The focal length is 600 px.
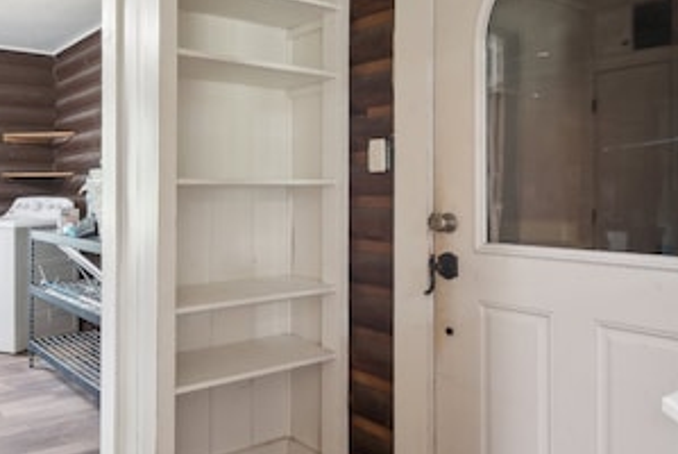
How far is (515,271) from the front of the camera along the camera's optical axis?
6.43 feet

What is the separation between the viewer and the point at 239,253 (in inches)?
101

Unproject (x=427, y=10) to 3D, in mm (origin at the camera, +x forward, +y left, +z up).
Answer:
(2071, -287, 745)

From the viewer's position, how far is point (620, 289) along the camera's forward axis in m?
1.77

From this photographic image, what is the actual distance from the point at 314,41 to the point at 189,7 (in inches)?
21.5

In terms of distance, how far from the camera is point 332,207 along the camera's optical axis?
95.7 inches

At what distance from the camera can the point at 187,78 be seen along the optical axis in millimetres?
2339

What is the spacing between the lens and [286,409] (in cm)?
272

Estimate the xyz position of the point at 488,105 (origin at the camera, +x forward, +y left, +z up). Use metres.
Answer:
(2.00, -0.46, 0.40)

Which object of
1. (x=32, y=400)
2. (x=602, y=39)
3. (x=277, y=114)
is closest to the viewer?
(x=602, y=39)

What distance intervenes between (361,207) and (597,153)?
866 mm

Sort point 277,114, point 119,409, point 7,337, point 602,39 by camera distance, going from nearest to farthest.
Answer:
point 602,39, point 119,409, point 277,114, point 7,337

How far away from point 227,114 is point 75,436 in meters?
1.74

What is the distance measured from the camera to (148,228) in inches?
75.5

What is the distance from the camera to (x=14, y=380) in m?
3.58

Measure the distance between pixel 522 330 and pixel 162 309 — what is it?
1.12 meters

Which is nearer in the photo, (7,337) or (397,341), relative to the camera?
(397,341)

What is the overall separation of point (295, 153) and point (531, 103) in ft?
3.46

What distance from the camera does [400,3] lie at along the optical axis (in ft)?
7.05

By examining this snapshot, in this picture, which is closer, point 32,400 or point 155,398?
point 155,398

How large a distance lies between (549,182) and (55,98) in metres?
4.89

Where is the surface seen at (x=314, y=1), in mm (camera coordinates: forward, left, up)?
(2259, 107, 871)

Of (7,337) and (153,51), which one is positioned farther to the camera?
(7,337)
